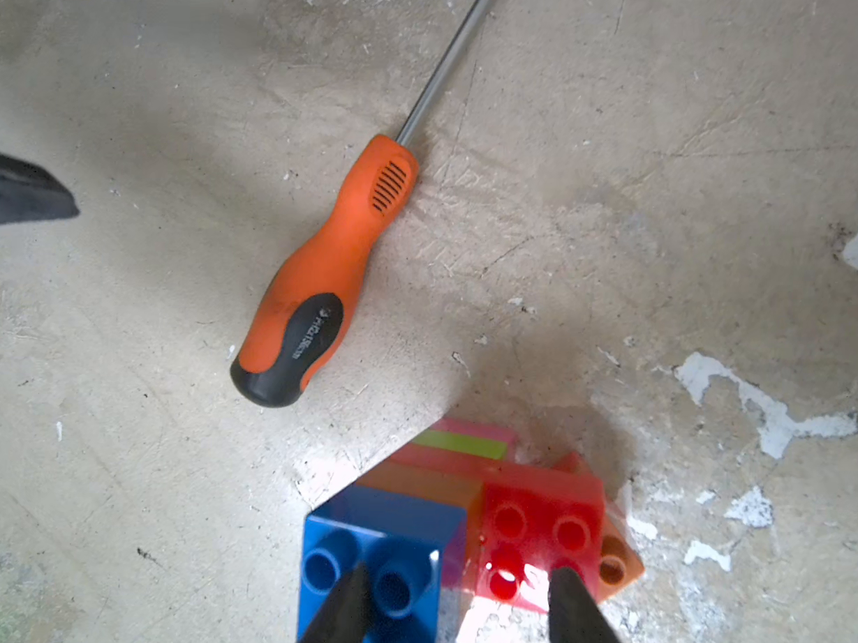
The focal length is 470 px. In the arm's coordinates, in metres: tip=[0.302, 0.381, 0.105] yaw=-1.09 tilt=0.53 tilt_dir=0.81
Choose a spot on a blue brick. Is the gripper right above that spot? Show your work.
Blue brick: at (399, 533)
Going straight down, the gripper lands at: (461, 589)
Offset right in the picture ≈ -0.012 m
Offset up in the picture ≈ 0.011 m
Picture right, in the arm's axes = (cos(yaw), sin(yaw)) = (cos(-1.09), sin(-1.09)) = (0.462, -0.887)
Picture up, in the arm's axes = (-sin(yaw), cos(yaw)) = (0.887, 0.462)
Move = offset right * picture right + offset up * picture up = -0.012 * (0.462, -0.887) + 0.011 * (0.887, 0.462) = (0.004, 0.016) m
New position = tip + move = (0.302, 0.381) + (0.004, 0.016) = (0.306, 0.397) m
Length of the move = sqrt(0.004^2 + 0.016^2) = 0.016 m
Lined up (within 0.02 m)? 0.016 < 0.02, so yes
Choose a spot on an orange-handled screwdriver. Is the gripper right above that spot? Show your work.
Orange-handled screwdriver: at (306, 309)
Going straight down, the gripper lands at: (461, 589)
Offset right in the picture ≈ -0.069 m
Offset up in the picture ≈ 0.060 m
Picture right, in the arm's axes = (cos(yaw), sin(yaw)) = (cos(-1.09), sin(-1.09)) = (0.462, -0.887)
Picture up, in the arm's axes = (-sin(yaw), cos(yaw)) = (0.887, 0.462)
Move = offset right * picture right + offset up * picture up = -0.069 * (0.462, -0.887) + 0.060 * (0.887, 0.462) = (0.021, 0.089) m
New position = tip + move = (0.302, 0.381) + (0.021, 0.089) = (0.323, 0.470) m
Length of the move = sqrt(0.021^2 + 0.089^2) = 0.091 m
Lined up (within 0.02 m)? 0.091 >= 0.02, so no
